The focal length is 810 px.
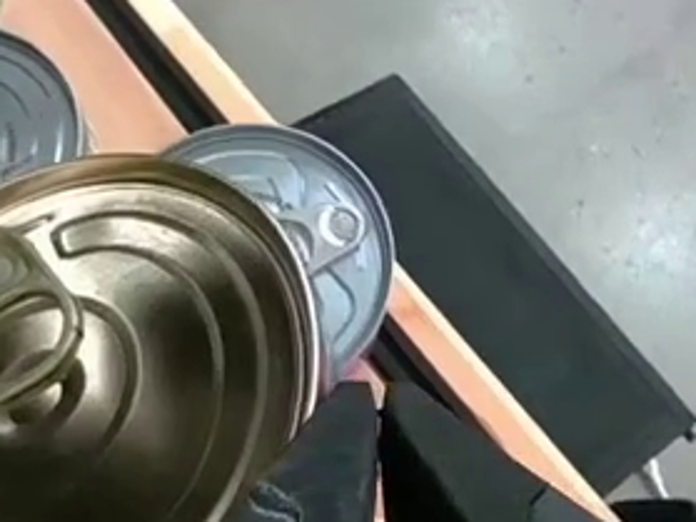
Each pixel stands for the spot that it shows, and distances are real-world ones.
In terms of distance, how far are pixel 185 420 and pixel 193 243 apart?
0.027 metres

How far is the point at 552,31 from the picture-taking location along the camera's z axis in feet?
4.076

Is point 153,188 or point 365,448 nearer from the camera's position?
point 365,448

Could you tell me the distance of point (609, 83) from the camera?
121.4cm

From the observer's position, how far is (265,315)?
4.83 inches

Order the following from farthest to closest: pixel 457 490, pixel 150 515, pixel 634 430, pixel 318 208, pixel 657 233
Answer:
pixel 657 233
pixel 634 430
pixel 318 208
pixel 150 515
pixel 457 490

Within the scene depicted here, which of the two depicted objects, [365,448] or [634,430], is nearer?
[365,448]

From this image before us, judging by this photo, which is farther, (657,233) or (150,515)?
(657,233)

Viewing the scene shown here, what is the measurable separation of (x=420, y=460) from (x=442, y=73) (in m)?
1.179

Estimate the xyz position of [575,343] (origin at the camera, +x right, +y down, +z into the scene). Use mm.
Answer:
(191, 70, 698)

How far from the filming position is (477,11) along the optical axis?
1.253 meters

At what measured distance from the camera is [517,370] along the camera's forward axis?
0.690m

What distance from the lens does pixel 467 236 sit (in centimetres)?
72.8

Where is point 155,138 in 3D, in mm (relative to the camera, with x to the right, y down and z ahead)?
(-64, -41, 271)

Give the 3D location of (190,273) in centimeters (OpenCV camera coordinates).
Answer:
(-2.4, 0.2, 12.4)

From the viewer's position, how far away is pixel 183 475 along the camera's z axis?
11.5 cm

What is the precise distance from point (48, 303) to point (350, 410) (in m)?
0.052

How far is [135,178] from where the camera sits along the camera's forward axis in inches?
4.90

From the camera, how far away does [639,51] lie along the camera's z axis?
4.046ft

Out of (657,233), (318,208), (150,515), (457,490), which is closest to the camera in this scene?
(457,490)

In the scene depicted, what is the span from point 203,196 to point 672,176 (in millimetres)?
1153

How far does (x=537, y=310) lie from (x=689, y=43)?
0.732 m

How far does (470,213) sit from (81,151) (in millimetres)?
536
